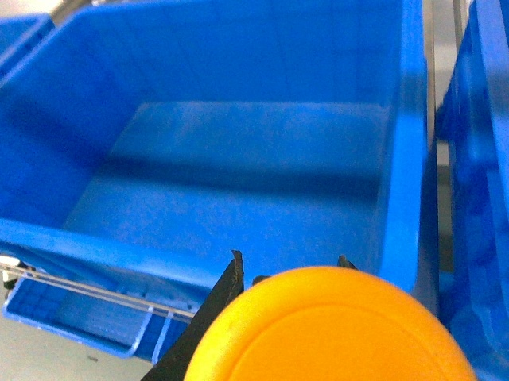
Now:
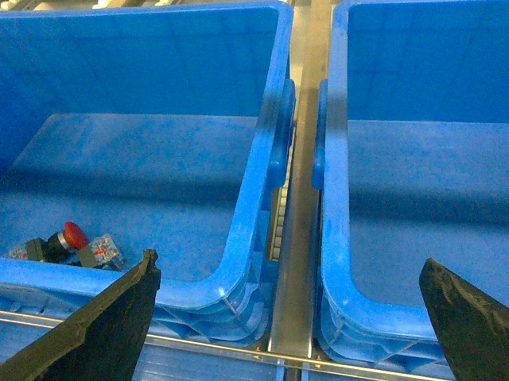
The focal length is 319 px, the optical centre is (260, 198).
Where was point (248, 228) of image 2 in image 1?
[411, 229]
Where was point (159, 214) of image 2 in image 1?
[253, 204]
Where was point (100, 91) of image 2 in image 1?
[190, 79]
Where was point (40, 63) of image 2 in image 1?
[137, 53]
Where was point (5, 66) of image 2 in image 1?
[106, 58]
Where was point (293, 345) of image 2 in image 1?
hidden
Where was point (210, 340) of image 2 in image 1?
hidden
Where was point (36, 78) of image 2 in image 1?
[132, 69]
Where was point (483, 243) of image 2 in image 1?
out of view
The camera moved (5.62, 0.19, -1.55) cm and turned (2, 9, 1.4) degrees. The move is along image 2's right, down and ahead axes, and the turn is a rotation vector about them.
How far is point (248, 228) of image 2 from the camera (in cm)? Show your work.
In image 1: (411, 229)
Lens distortion: small
Corrected for the turn = (411, 229) rotated by (-2, -9, -1.4) degrees = (355, 235)
Shift in x = 355 - 248 = 107 px
Pixels from centre = 355 - 260 = 95 px
Depth = (focal length · move right - pixels from centre · move ahead) / shift = (319 · 5.62 - 95 · (-1.55)) / 107 = (1792.78 - (-147.25)) / 107 = 1940.03 / 107 = 18.1 cm
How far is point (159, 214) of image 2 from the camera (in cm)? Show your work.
In image 1: (253, 204)
Lens distortion: small
Corrected for the turn = (253, 204) rotated by (-2, -9, -1.4) degrees = (203, 216)
Shift in x = 203 - 159 = 44 px
Pixels from centre = 203 - 260 = -57 px
Depth = (focal length · move right - pixels from centre · move ahead) / shift = (319 · 5.62 - (-57) · (-1.55)) / 44 = (1792.78 - 88.35) / 44 = 1704.43 / 44 = 38.7 cm
